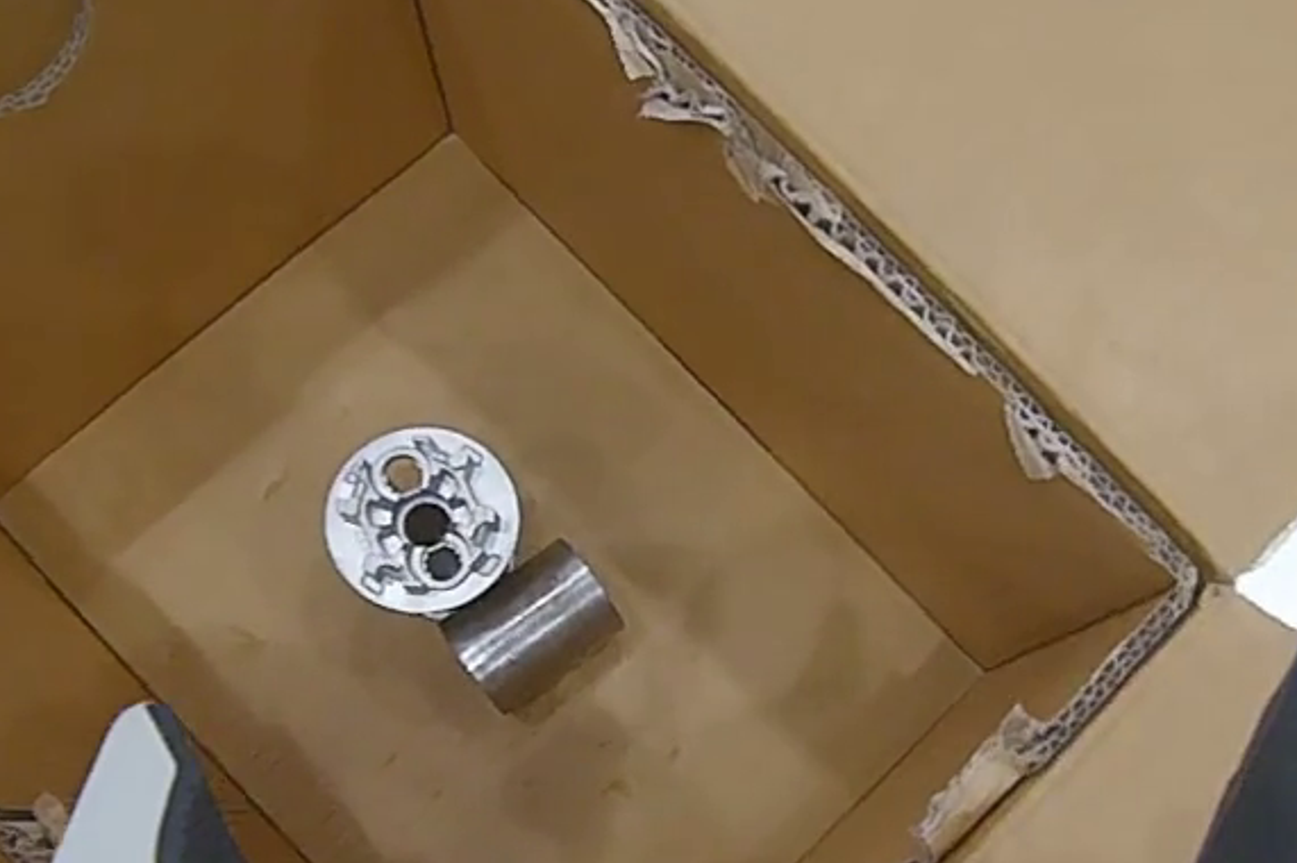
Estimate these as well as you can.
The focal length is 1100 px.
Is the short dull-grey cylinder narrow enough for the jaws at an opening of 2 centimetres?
No.

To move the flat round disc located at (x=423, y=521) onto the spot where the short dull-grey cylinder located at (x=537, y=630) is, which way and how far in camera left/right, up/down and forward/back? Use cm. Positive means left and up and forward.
-3.2, -3.4, +1.4

